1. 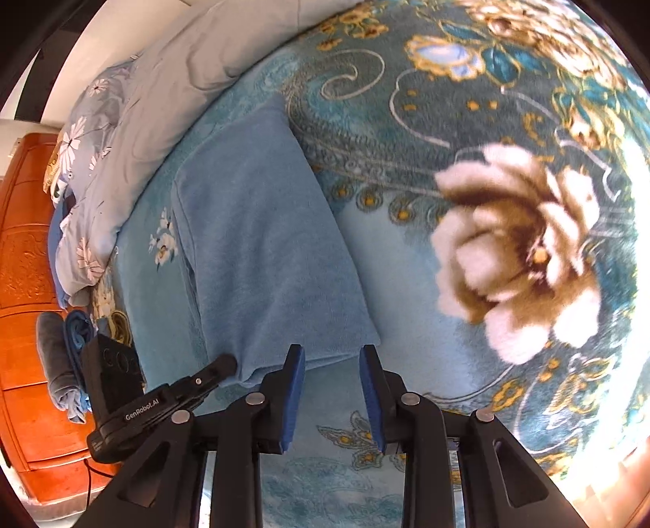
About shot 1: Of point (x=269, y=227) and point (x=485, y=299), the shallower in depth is point (x=485, y=299).
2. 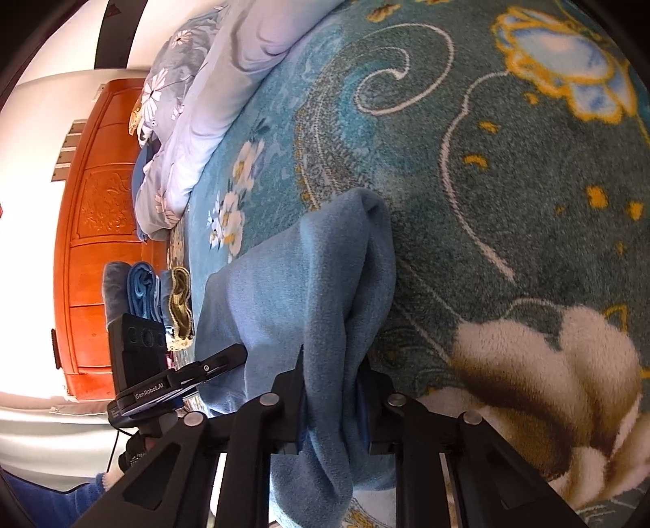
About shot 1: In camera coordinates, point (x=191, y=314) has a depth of 28.2 cm.
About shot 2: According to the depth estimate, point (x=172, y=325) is 49.3 cm from the camera.
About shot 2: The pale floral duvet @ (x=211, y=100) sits 26.4 cm from the camera.
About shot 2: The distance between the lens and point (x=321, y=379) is 9.0 cm.
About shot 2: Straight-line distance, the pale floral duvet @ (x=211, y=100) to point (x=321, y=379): 39.2 cm.
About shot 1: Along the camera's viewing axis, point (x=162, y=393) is 13.3 cm out.
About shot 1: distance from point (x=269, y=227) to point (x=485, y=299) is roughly 16.4 cm
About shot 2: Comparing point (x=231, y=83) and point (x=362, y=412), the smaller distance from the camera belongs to point (x=362, y=412).
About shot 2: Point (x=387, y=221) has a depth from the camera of 11.3 cm.
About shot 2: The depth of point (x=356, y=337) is 10.2 cm.
